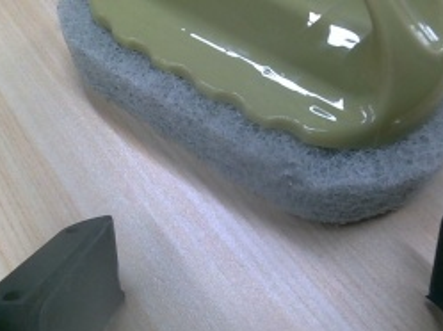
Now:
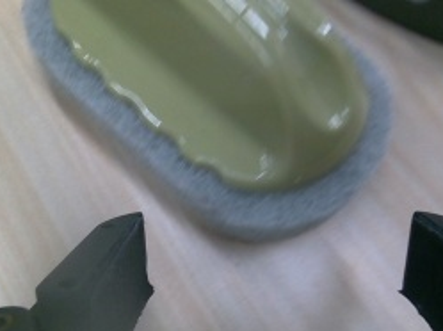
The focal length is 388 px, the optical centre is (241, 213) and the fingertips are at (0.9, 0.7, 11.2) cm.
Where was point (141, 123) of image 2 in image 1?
[196, 92]
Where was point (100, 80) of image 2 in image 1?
[146, 58]
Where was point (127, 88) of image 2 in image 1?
[177, 61]
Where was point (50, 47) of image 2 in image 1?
[88, 36]
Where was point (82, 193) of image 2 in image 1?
[124, 192]
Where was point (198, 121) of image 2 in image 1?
[265, 79]
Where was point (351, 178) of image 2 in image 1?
out of view
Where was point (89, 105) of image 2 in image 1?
[134, 85]
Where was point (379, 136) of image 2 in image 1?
out of view
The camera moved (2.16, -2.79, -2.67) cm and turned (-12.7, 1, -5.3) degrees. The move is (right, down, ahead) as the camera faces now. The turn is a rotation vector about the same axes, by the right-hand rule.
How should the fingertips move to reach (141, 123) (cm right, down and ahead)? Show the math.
Match in image 1: (196, 92)
Lens distortion: small
Without the rotation = (196, 92) rotated by (12.7, -1, 5.3) degrees = (201, -16)
Shift in y = -16 − 123 = -139 px
Pixels from centre = -16 − 213 = -229 px
Depth = (focal length × move down − pixels from centre × move ahead) ÷ shift = (388 × (-2.79) − (-229) × (-2.67)) ÷ (-139) = (-1082.52 − 611.43) ÷ (-139) = -1693.95 ÷ (-139) = 12.2 cm
Right of the camera = (x − centre x) × depth ÷ focal length = (141 − 241) × 12.2 ÷ 388 = -3.1 cm
Down from the camera = (y − centre y) × depth ÷ focal length = (123 − 213) × 12.2 ÷ 388 = -2.8 cm
From the fingertips = (right, down, depth) − fingertips = (-3.1, -2.8, 12.2) − (0.9, 0.7, 11.2) = (-4.0, -3.5, 1.0) cm
Would the fingertips close on that exact spot? no
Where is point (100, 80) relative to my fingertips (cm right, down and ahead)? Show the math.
Match in image 1: (146, 58)
Lens distortion: small
Without the rotation = (146, 58) rotated by (12.7, -1, 5.3) degrees = (147, -64)
Shift in y = -64 − 80 = -144 px
Pixels from centre = -64 − 213 = -277 px
Depth = (focal length × move down − pixels from centre × move ahead) ÷ shift = (388 × (-2.79) − (-277) × (-2.67)) ÷ (-144) = (-1082.52 − 739.59) ÷ (-144) = -1822.11 ÷ (-144) = 12.7 cm
Right of the camera = (x − centre x) × depth ÷ focal length = (100 − 241) × 12.7 ÷ 388 = -4.6 cm
Down from the camera = (y − centre y) × depth ÷ focal length = (80 − 213) × 12.7 ÷ 388 = -4.4 cm
From the fingertips = (right, down, depth) − fingertips = (-4.6, -4.4, 12.7) − (0.9, 0.7, 11.2) = (-5.5, -5.1, 1.5) cm
Would the fingertips close on that exact spot? no
